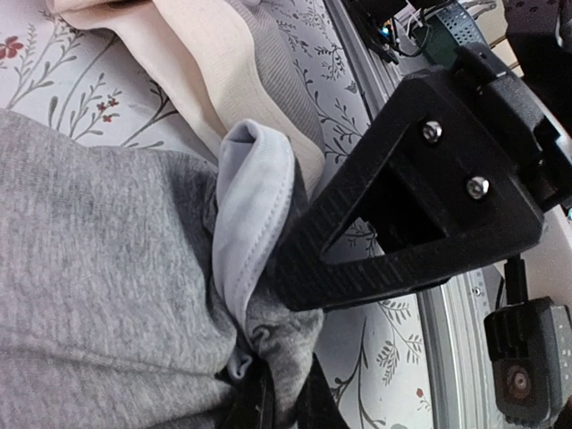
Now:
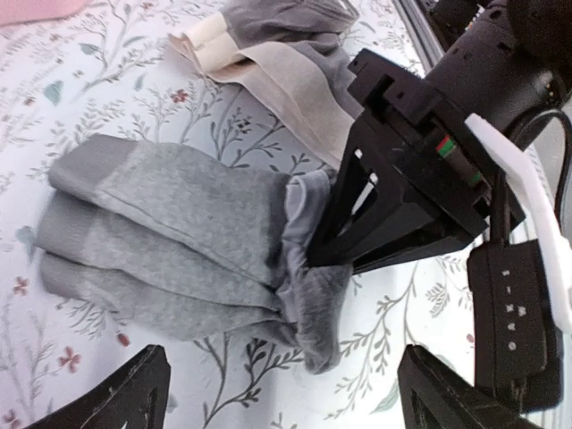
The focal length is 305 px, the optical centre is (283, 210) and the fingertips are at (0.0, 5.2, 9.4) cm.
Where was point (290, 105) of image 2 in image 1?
[195, 76]
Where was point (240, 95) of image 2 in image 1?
[108, 52]
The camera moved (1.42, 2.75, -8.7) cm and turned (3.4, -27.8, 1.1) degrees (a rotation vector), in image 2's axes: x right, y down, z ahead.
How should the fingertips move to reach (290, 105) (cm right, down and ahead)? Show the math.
In image 1: (195, 76)
Lens distortion: too large to triangulate
Depth ≈ 20.0 cm
Right of the camera ≈ 0.5 cm
Down from the camera ≈ -7.2 cm
From the fingertips = (right, down, depth) - fingertips = (0.5, -7.2, 20.0) - (0.0, 5.2, 9.4) = (0.5, -12.4, 10.6) cm
Is that point where the fingertips would close? no
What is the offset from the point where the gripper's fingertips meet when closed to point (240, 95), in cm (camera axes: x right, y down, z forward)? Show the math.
In image 1: (108, 52)
Lens distortion: too large to triangulate
Depth ≈ 22.3 cm
Right of the camera ≈ -3.3 cm
Down from the camera ≈ -8.9 cm
From the fingertips = (right, down, depth) - fingertips = (-3.3, -8.9, 22.3) - (0.0, 5.2, 9.4) = (-3.3, -14.1, 12.9) cm
Is that point where the fingertips would close? no
